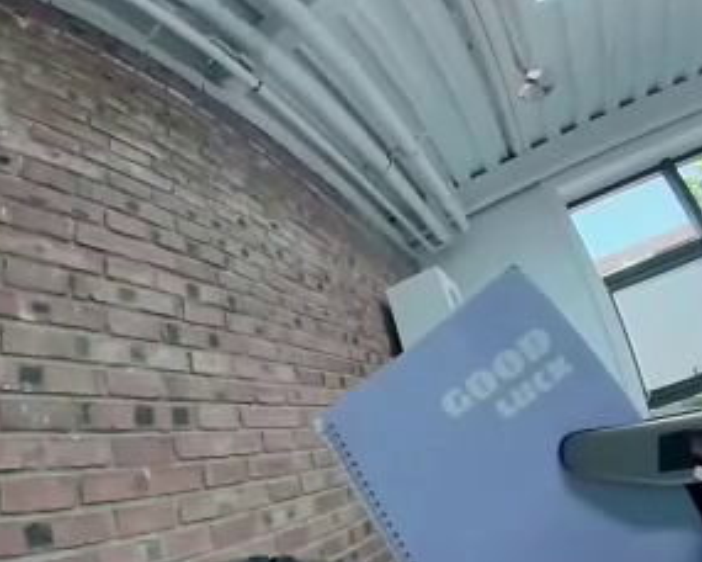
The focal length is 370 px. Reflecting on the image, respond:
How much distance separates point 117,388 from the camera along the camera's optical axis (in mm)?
527

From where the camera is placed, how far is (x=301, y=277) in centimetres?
128.3

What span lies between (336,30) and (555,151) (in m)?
1.898

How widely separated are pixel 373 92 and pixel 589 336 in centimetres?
199.7

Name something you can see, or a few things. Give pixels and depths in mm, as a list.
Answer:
- notebook (525,457): 217 mm

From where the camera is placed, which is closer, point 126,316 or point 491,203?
point 126,316

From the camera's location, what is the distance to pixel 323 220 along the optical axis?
1.707 m

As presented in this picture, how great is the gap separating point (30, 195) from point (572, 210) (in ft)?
10.847

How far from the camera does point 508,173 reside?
2.871 meters

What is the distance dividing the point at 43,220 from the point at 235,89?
3.584 feet

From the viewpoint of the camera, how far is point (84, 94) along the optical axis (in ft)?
2.568

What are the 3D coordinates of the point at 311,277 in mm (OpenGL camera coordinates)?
(-139, 15, -1343)

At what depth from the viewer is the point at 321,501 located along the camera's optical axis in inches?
33.35

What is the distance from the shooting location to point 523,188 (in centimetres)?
285.8

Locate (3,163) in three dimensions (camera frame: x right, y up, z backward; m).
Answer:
(-0.616, 0.261, -0.517)

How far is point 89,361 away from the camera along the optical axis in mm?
506

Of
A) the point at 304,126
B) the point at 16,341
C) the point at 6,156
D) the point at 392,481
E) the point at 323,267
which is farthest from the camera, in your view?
the point at 304,126

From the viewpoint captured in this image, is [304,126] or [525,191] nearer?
[304,126]
